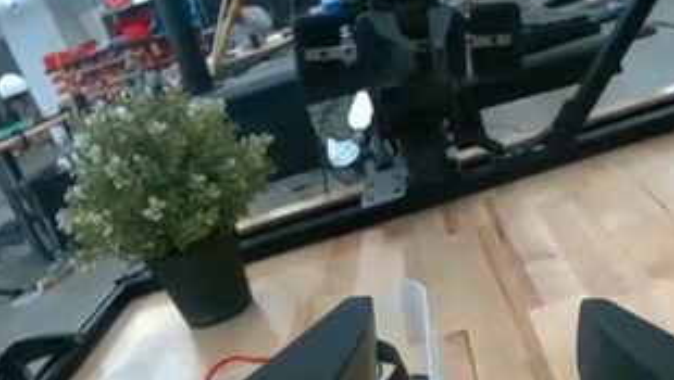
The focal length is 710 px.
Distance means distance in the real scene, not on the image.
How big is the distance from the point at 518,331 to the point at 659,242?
100 millimetres

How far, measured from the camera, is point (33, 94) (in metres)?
3.776

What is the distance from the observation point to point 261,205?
0.661 m

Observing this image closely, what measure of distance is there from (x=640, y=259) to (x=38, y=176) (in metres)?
3.399

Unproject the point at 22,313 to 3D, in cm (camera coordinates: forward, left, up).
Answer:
(289.3, 122.3, -48.9)

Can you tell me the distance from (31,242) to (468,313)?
11.463 feet

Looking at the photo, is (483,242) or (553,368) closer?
(553,368)

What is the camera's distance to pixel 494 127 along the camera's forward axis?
0.640m

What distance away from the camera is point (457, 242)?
465 millimetres

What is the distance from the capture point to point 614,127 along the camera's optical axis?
0.525m

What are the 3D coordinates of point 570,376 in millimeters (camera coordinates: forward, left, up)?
(313, -108, -86)

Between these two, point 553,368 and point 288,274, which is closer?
point 553,368

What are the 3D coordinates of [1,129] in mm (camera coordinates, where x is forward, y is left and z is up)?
(3729, 1670, 303)

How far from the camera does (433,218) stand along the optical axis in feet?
1.679

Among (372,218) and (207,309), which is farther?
(372,218)

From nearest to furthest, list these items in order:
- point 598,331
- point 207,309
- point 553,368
point 598,331
point 553,368
point 207,309

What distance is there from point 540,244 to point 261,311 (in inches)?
7.49

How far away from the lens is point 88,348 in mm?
534

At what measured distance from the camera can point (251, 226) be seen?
24.17 inches

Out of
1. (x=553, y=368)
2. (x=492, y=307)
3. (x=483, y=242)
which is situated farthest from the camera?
(x=483, y=242)

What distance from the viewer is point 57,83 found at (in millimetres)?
3699

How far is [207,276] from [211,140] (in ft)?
0.365

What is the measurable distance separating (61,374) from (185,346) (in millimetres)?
99
